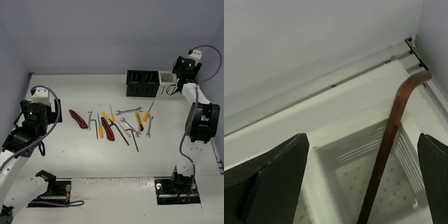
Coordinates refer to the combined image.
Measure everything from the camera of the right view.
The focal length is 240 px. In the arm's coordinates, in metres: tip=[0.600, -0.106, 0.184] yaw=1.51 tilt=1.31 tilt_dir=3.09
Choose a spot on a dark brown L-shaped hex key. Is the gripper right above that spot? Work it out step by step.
Dark brown L-shaped hex key: at (382, 149)
Where the gripper would land: (369, 181)
Gap right in the picture: about 0.014 m
Gap up in the picture: about 0.011 m
Picture right, in the arm's axes = (cos(yaw), sin(yaw)) = (cos(1.51), sin(1.51)) = (0.061, 0.998)
Picture up, in the arm's axes = (-sin(yaw), cos(yaw)) = (-0.998, 0.061)
Move = gap right * picture right + gap up * picture up = 0.014 * (0.061, 0.998) + 0.011 * (-0.998, 0.061) = (-0.010, 0.015) m
Goal = tip + move = (0.600, -0.106) + (-0.010, 0.015) = (0.590, -0.091) m
Length of the move = sqrt((-0.010)^2 + 0.015^2) = 0.018 m
Lined up (within 0.02 m)? 0.018 < 0.02, so yes
